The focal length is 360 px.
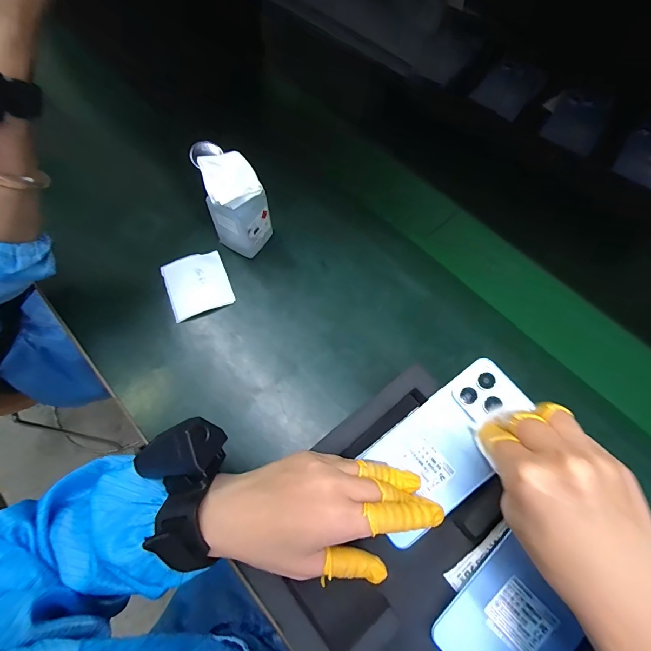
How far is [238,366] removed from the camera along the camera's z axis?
1.300 ft

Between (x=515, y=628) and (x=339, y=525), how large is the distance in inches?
6.18

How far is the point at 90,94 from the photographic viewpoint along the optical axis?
0.38 m

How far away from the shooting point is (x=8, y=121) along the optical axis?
281 mm

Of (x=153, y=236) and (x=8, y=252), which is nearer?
(x=8, y=252)

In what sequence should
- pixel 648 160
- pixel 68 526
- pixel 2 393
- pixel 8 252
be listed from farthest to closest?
pixel 2 393, pixel 648 160, pixel 8 252, pixel 68 526

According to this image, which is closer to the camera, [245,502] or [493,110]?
[245,502]

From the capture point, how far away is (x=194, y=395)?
0.38 m

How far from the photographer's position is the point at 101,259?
1.441 ft

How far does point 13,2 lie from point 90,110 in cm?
13.3

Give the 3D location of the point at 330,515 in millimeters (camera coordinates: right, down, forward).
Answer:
(3, 128, 240)

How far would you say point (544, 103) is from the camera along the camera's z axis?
0.53m

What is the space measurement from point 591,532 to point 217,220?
1.370 ft

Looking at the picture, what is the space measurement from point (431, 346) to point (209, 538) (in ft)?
0.98

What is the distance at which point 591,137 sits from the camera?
1.640ft

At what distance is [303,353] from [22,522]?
27.3cm

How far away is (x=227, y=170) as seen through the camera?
36.0 cm

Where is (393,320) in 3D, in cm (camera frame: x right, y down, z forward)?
(8.2, -0.6, 43.4)

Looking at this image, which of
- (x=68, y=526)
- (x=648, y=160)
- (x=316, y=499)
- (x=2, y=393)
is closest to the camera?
(x=316, y=499)

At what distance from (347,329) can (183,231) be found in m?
0.30

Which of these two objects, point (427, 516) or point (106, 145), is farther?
point (106, 145)

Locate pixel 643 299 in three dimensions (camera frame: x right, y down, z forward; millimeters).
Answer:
(429, -35, 481)

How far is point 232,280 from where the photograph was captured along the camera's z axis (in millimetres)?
444
